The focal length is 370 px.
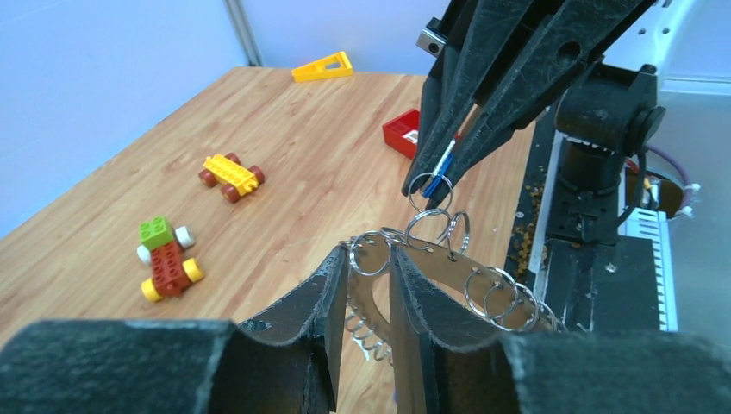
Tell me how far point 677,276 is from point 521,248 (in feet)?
0.48

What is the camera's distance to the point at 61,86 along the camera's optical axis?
598 mm

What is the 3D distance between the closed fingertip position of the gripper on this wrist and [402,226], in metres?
0.31

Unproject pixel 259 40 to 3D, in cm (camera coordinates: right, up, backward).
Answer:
(-27.7, 41.4, -90.6)

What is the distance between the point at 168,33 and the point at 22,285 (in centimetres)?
52.4

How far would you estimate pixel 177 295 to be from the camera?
0.42m

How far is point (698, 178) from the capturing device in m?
0.44

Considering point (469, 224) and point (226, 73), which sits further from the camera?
point (226, 73)

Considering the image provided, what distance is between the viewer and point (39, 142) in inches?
23.05

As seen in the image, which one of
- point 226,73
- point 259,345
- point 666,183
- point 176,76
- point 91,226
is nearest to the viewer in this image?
point 259,345

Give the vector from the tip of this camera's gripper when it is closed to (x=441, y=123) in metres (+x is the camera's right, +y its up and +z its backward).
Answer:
(0.030, 0.053, -0.003)

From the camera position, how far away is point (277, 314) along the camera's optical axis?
0.08 metres

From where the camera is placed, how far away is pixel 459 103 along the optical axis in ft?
0.49

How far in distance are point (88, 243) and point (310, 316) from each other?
23.05 inches

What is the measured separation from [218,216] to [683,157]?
61.9 centimetres

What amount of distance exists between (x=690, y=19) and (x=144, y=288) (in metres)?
0.62

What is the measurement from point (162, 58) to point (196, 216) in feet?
1.36

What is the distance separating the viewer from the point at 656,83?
1.146 ft

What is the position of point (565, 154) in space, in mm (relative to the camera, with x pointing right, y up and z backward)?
(231, 66, -443)

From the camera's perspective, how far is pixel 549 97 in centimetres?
17.5

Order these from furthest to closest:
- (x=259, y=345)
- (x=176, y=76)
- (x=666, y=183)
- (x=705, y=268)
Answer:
(x=176, y=76) > (x=666, y=183) > (x=705, y=268) > (x=259, y=345)

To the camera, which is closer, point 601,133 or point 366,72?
point 601,133

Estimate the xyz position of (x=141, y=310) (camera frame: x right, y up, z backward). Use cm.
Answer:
(-26.4, -11.5, -42.4)

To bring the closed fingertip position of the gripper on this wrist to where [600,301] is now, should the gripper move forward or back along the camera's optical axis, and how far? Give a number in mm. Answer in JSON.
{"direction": "forward", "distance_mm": 201}

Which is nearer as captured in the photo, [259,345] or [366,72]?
[259,345]

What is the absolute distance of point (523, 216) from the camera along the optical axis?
0.46 metres

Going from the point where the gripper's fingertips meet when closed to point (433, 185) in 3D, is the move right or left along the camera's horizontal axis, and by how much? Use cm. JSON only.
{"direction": "right", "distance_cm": 2.7}
